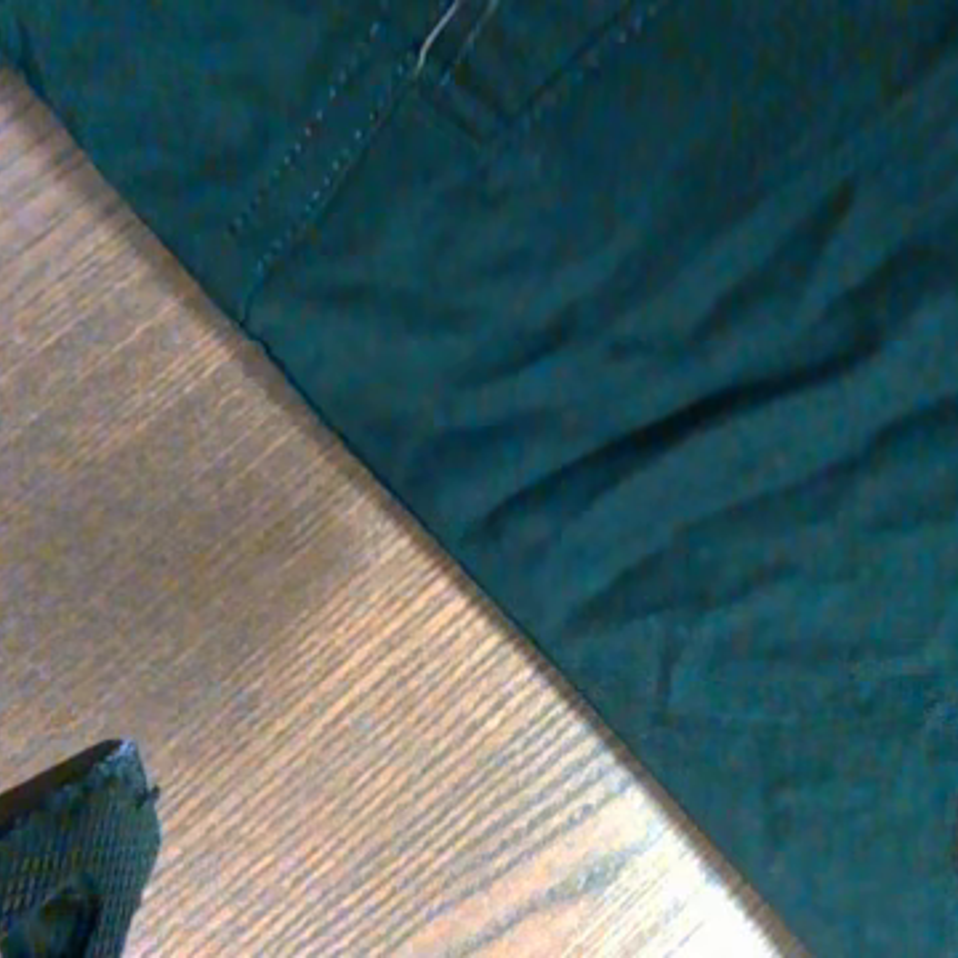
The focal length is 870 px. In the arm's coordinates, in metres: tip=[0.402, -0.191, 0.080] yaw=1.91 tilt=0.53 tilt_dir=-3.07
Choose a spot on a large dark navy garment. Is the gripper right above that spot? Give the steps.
Large dark navy garment: pixel (842, 323)
Going straight down, the gripper lands at: (488, 672)
Offset right in the image ≈ 0.083 m
Offset up in the image ≈ 0.081 m
Image right, in the arm's axes = (cos(yaw), sin(yaw)) = (cos(1.91), sin(1.91)) = (-0.333, 0.943)
Image up, in the arm's axes = (-sin(yaw), cos(yaw)) = (-0.943, -0.333)
Move = offset right × image right + offset up × image up = 0.083 × (-0.333, 0.943) + 0.081 × (-0.943, -0.333) = (-0.104, 0.051) m
New position = tip + move = (0.402, -0.191) + (-0.104, 0.051) = (0.298, -0.140) m
Length of the move = √((-0.104)² + 0.051²) = 0.116 m
Lined up (within 0.02 m)? 0.116 ≥ 0.02, so no
